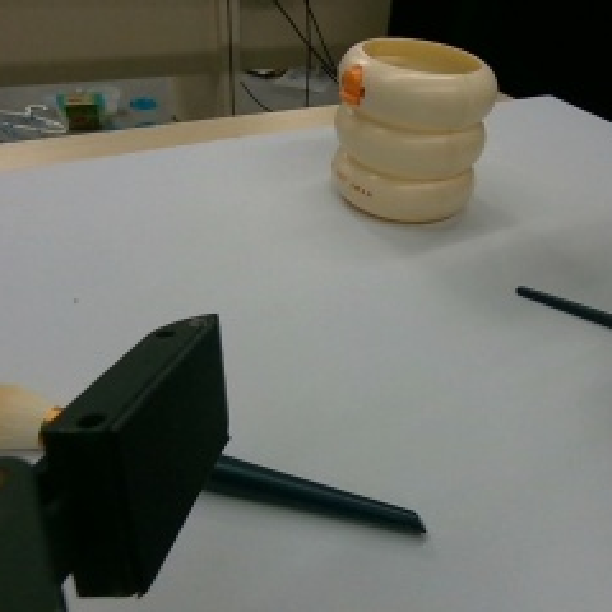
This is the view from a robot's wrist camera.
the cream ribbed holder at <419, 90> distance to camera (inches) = 12.5
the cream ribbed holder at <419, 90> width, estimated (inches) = 3.8
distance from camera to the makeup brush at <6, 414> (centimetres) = 20.5
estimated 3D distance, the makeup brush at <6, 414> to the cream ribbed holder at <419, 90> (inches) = 10.1
